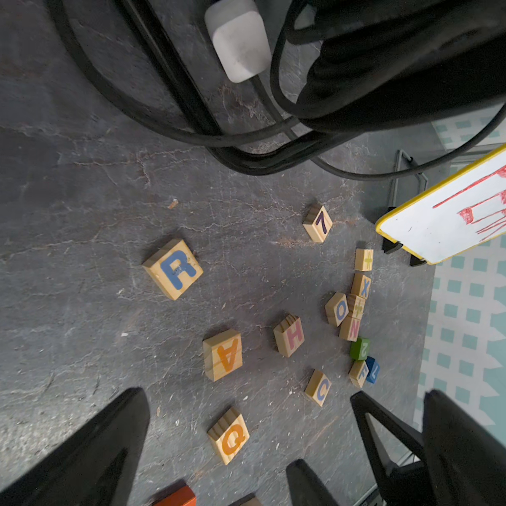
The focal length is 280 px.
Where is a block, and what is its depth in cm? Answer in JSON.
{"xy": [173, 267], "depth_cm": 19.6}
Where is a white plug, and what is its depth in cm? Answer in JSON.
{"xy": [235, 23], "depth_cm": 18.5}
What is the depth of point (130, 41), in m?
0.177
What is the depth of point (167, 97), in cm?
19.7
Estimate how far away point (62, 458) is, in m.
0.064
